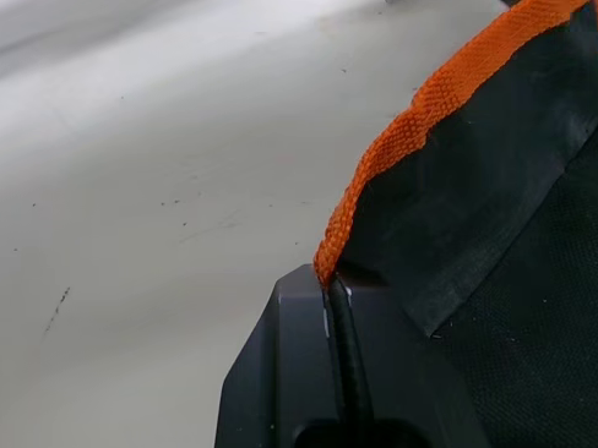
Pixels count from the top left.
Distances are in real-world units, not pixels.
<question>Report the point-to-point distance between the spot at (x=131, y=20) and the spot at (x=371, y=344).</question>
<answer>20.7 centimetres</answer>
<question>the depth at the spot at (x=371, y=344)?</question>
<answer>6.6 centimetres</answer>
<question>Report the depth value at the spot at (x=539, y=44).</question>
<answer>13.3 centimetres</answer>
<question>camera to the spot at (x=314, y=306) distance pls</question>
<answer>7.3 centimetres</answer>
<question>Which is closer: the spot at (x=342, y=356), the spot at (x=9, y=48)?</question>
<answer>the spot at (x=342, y=356)</answer>
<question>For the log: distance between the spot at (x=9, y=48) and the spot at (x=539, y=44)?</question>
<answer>21.5 centimetres</answer>
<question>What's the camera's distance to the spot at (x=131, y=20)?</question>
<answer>21.7 centimetres</answer>
